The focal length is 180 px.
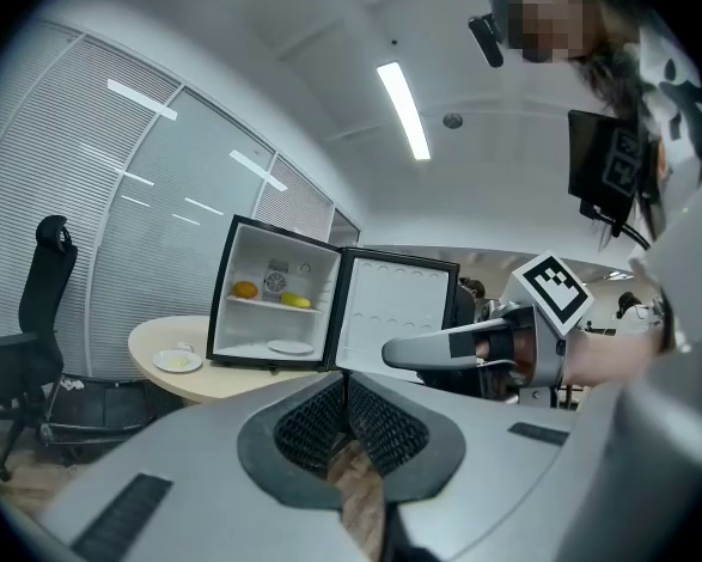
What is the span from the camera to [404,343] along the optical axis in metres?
0.136

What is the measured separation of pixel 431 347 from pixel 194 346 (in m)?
0.777

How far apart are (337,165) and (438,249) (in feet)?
6.565

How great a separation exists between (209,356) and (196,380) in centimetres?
10.0

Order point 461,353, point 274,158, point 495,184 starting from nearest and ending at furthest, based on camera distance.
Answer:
point 461,353 → point 274,158 → point 495,184

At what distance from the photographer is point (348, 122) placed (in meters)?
2.164

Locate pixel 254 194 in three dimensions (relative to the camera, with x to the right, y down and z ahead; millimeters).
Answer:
(-888, -804, 1446)

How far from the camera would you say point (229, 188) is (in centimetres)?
124.0

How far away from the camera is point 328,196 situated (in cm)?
232.3

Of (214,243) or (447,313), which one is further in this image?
(214,243)

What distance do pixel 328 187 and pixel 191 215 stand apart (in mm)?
1760

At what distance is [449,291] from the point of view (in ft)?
1.852

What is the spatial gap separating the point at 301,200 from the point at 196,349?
1892 millimetres

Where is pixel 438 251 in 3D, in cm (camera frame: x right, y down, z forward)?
(139.9, -46.9, 272.8)

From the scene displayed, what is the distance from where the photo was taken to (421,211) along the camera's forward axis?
281.7 cm

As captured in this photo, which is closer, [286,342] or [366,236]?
[286,342]

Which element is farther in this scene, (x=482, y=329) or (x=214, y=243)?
(x=214, y=243)

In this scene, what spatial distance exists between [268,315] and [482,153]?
3530 millimetres

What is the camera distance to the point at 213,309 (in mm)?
450

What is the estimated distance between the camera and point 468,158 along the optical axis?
2319 millimetres

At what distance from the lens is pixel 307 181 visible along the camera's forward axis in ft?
6.547

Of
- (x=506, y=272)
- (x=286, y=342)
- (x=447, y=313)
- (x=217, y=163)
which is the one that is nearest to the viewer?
(x=447, y=313)

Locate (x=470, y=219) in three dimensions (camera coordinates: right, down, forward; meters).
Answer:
(1.847, -0.948, 2.435)
